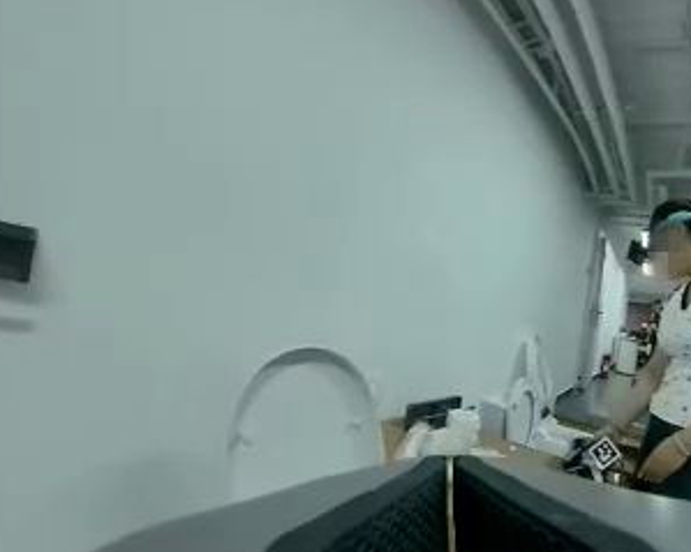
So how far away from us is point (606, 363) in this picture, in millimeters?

Approximately 3455 mm.

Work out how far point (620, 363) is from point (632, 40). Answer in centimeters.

376.1 cm or so.

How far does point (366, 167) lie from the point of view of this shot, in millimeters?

It's about 1057 mm away.

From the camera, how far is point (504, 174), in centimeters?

I'd estimate 162.2 cm.

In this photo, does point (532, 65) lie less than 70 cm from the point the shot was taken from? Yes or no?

No.

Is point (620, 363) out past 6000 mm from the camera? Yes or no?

No.

